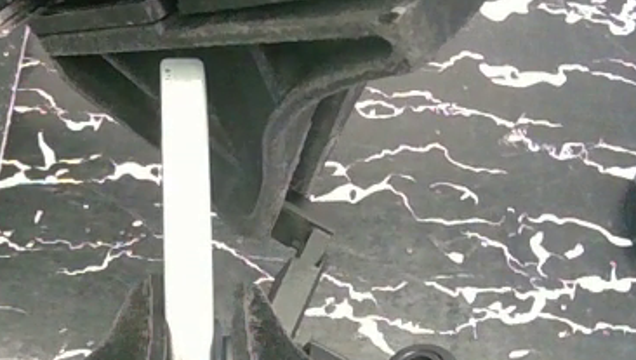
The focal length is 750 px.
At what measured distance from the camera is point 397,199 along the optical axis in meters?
0.435

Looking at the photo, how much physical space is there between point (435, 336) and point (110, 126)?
0.214 m

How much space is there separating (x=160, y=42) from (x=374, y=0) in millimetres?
46

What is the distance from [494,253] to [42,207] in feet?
0.824

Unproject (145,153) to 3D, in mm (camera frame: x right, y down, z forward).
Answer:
(-98, -15, 418)

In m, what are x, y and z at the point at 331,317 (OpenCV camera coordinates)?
(0.006, 0.073, 0.402)

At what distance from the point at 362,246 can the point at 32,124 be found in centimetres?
19.9

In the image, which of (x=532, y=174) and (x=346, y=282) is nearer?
(x=346, y=282)

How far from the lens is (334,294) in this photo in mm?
408

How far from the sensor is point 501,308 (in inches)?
16.56

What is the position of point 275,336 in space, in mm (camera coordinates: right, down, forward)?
(-6, 23, 110)

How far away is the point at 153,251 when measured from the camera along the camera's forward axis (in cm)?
39.9

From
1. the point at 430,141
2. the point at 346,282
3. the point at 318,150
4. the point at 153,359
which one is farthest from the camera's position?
the point at 430,141

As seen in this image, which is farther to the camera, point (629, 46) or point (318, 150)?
point (629, 46)

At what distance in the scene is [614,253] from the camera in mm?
445

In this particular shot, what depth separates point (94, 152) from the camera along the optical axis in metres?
0.414

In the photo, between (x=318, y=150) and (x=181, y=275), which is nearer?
(x=181, y=275)

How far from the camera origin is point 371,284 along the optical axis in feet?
1.356

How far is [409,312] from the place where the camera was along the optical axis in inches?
16.18

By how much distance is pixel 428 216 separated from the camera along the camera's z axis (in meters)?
0.434

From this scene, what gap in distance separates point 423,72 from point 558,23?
3.86 inches

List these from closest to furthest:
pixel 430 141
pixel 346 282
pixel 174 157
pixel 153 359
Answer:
pixel 153 359 < pixel 174 157 < pixel 346 282 < pixel 430 141

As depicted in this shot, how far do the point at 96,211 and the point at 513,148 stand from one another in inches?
9.60
